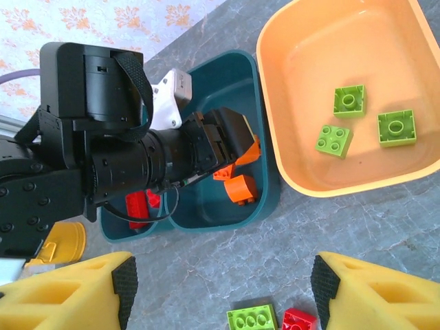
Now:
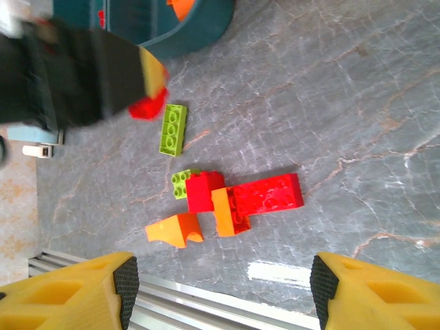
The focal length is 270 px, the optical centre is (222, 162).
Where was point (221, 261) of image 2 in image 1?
out of view
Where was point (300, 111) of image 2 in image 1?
hidden
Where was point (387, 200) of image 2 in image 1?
out of view
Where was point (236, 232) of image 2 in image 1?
out of view
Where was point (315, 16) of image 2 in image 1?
[359, 209]
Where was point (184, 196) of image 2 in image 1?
out of view
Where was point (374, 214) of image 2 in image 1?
out of view
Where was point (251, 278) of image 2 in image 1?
out of view
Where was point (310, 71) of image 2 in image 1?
[364, 256]
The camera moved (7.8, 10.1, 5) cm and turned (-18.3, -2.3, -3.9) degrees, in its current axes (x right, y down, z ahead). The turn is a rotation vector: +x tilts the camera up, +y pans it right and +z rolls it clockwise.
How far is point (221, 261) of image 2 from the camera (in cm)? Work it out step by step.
In image 1: out of view, so can't triangulate
Depth by eye ~ 31.1 cm
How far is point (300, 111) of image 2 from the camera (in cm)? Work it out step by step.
In image 1: hidden, so can't triangulate
Depth by eye ~ 25.3 cm
